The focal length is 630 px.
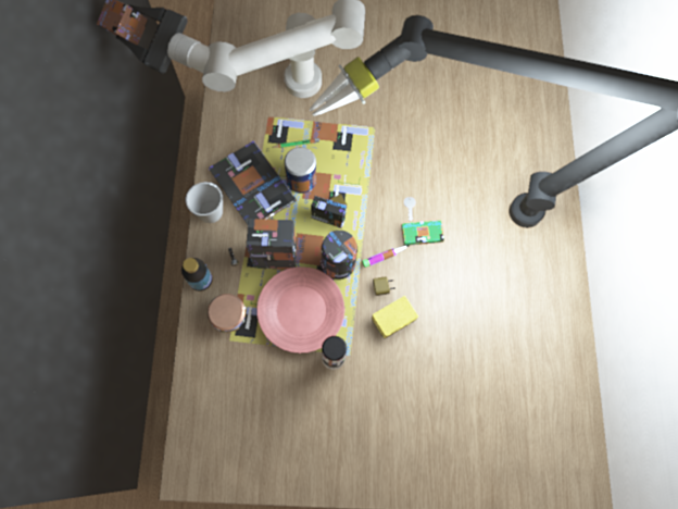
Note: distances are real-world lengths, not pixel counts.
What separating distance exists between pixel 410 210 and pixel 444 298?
0.23m

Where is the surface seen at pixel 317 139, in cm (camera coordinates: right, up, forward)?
(-5.4, 29.0, 157.8)

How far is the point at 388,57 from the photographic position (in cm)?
126.7

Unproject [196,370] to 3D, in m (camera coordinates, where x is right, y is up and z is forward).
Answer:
(-0.322, -0.261, 1.403)

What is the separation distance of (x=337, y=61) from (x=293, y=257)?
1.953 ft

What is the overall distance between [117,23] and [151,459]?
4.245 feet

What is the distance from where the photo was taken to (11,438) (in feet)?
3.71

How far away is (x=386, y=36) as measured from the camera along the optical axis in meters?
1.69

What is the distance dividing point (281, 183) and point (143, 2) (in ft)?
2.52

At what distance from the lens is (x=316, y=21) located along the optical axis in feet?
4.57

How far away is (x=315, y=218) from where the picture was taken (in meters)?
1.51

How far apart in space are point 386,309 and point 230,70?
0.64 m

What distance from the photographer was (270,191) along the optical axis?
1.53 meters

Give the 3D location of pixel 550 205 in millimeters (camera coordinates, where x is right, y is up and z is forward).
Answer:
(465, 109, 1397)

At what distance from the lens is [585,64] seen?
43.02 inches

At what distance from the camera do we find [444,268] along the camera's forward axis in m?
1.49

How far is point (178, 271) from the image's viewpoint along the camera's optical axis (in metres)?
2.14

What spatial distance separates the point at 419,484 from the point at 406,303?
38.4 centimetres
